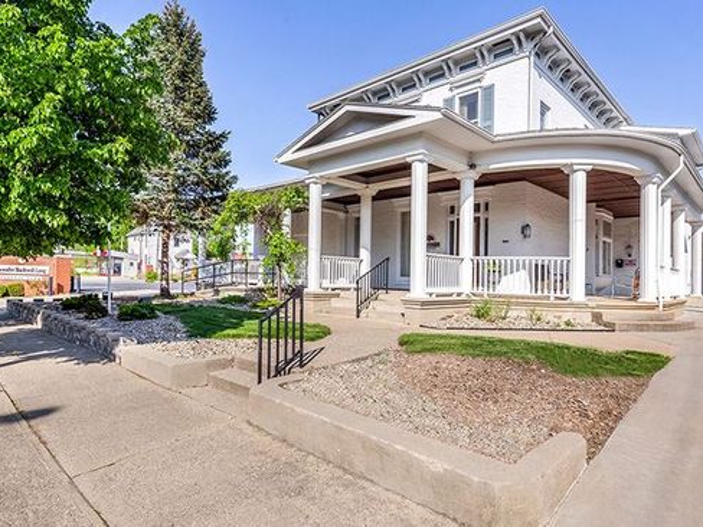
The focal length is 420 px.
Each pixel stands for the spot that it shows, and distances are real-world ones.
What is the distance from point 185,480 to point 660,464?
3454mm

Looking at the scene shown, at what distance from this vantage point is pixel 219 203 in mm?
17914

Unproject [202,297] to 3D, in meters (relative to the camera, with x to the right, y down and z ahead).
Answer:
(-5.46, 1.24, 15.47)

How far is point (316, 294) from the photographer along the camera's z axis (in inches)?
437

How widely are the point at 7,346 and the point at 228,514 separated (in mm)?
7502

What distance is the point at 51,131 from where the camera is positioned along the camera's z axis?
4.13 metres

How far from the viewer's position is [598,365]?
553 cm

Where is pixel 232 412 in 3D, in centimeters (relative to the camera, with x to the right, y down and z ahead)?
(-123, 155, 439)

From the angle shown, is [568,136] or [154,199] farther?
[154,199]

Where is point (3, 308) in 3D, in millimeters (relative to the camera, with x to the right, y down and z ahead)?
(-11298, 1474, 13678)

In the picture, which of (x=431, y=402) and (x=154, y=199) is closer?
(x=431, y=402)

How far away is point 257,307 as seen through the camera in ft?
38.3

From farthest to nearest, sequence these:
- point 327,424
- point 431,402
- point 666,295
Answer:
point 666,295 > point 431,402 > point 327,424

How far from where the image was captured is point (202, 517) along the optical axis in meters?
2.61

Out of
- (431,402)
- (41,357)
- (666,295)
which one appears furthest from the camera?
(666,295)

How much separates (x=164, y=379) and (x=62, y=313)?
6.55 metres

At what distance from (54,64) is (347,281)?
8.80m

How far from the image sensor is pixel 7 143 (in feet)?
13.2

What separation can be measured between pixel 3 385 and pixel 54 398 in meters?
1.08

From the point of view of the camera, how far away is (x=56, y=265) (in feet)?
64.9

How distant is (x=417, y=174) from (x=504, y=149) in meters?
2.35

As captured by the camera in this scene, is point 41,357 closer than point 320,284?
Yes

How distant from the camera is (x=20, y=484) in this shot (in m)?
2.98
